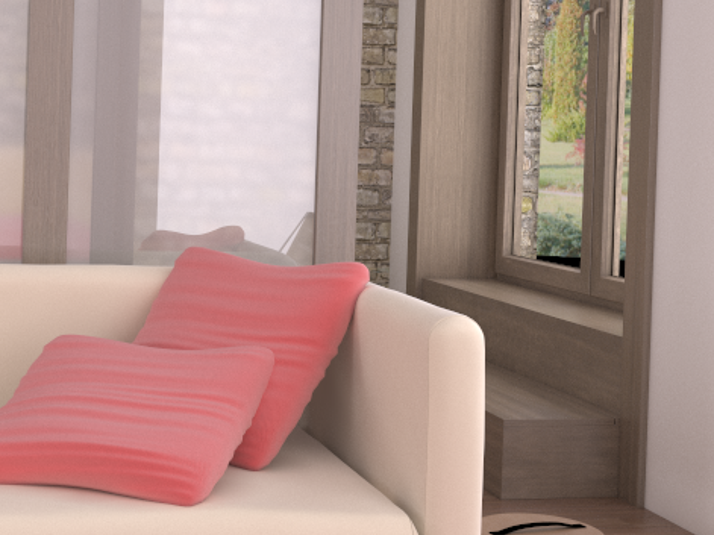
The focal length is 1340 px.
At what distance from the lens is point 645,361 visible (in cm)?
410

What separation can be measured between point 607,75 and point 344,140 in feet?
6.64

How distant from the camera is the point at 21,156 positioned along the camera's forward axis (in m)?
3.09

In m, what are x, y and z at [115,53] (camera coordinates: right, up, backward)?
(-0.56, 0.50, -3.08)

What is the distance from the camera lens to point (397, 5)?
20.4 feet

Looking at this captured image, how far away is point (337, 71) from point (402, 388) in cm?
108

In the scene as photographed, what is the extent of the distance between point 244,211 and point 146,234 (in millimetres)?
244

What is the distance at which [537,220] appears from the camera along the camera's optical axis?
561 cm

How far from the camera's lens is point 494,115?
5.96m

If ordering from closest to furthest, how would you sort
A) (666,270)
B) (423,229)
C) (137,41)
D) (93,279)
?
(93,279) → (137,41) → (666,270) → (423,229)

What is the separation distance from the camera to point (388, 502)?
2355 mm

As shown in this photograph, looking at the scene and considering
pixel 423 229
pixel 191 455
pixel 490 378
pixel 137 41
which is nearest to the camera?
pixel 191 455

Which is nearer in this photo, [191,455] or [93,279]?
[191,455]

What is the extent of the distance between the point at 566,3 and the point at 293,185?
97.5 inches

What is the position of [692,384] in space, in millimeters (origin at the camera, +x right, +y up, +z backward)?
(924, -318, -3887)

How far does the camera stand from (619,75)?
16.2 ft

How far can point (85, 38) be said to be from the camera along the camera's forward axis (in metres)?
3.06

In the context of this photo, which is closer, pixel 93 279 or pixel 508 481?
pixel 93 279

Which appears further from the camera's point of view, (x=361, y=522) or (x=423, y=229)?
(x=423, y=229)

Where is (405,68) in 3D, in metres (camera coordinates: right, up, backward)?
(0.22, 0.91, -6.14)

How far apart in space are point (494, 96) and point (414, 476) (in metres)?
3.79

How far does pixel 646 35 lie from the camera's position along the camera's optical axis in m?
4.05

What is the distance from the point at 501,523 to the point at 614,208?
2587 mm
